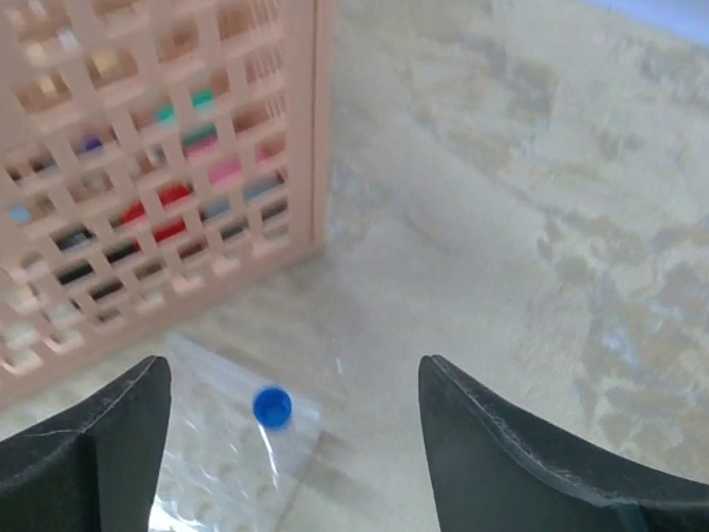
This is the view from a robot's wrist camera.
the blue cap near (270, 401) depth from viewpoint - 7.6 in
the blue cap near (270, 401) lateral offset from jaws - 0.3 in left
